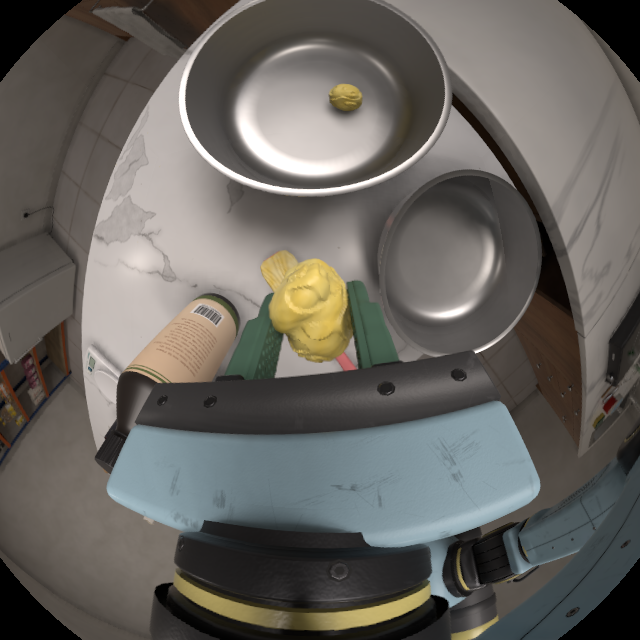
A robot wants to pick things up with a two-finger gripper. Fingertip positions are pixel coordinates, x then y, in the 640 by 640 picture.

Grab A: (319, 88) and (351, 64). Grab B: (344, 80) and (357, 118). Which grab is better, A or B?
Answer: B

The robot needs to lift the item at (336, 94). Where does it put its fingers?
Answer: [[319, 96], [370, 105]]

